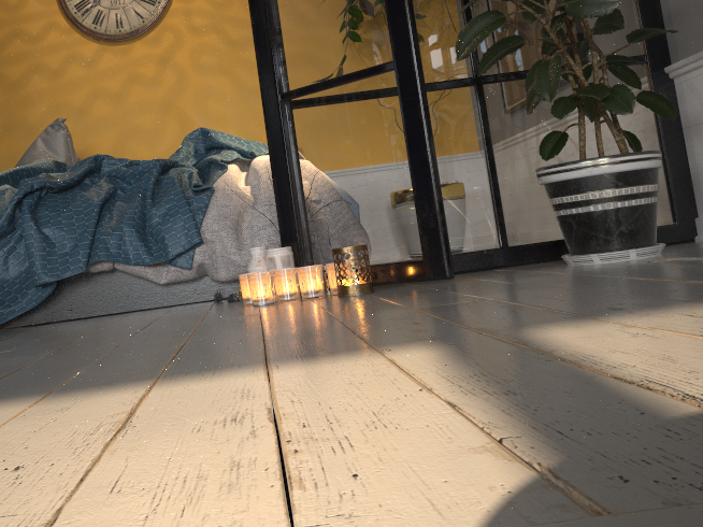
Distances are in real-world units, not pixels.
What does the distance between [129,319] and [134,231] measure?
0.52 m

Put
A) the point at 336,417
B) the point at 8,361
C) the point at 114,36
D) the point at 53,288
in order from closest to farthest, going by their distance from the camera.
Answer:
1. the point at 336,417
2. the point at 8,361
3. the point at 53,288
4. the point at 114,36

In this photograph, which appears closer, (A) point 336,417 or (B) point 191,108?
(A) point 336,417

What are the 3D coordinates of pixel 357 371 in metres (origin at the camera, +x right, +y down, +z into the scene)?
(0.01, 0.13, 1.18)

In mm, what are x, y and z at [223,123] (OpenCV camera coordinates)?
(-790, -861, 5778)

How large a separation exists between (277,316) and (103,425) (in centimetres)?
131

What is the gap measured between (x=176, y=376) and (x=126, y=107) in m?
4.63

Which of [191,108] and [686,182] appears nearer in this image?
[686,182]

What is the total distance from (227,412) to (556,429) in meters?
0.39

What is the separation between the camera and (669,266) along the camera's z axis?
7.57 feet

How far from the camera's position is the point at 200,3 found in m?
5.75

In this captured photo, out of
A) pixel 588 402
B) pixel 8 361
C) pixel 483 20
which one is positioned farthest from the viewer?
pixel 483 20

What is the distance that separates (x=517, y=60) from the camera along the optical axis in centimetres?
325

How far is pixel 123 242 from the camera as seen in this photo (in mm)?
3482

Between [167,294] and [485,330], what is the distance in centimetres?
236

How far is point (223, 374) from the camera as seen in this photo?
1.32m

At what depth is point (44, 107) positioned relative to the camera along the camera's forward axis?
566 centimetres

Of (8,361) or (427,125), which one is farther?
(427,125)

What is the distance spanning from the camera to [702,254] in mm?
2579

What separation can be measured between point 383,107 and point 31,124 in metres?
3.48

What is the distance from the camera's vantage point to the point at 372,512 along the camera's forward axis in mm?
575

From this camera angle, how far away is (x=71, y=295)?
3.59 meters

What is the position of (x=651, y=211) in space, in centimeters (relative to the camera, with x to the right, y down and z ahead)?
(85, -15, 278)
